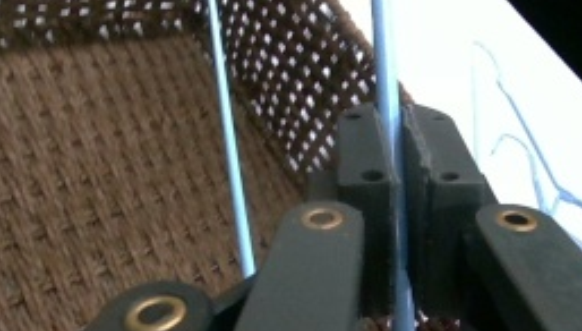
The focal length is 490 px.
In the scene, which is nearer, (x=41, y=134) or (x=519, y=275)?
(x=519, y=275)

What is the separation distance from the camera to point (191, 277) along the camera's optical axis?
26.7 centimetres

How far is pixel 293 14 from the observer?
0.293 metres

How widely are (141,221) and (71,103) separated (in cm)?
8.6

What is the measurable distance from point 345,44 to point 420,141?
17.8 cm

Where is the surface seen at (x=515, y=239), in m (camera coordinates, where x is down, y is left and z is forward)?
(0.011, -0.034, 0.070)

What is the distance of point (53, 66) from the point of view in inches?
12.56

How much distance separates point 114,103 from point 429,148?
0.264 meters

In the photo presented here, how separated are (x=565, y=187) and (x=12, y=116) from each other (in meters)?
0.466

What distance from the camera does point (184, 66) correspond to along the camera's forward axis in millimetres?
360

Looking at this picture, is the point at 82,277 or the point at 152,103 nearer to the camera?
the point at 82,277

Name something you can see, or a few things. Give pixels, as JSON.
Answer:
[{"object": "blue wire", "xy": [377, 23]}]

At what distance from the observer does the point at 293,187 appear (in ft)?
1.083

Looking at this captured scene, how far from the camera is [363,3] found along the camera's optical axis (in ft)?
1.721

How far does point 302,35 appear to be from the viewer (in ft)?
0.948

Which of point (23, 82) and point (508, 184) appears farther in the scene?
point (508, 184)

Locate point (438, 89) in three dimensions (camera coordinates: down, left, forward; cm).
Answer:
(-7.6, -14.8, 48.3)

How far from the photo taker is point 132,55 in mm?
348
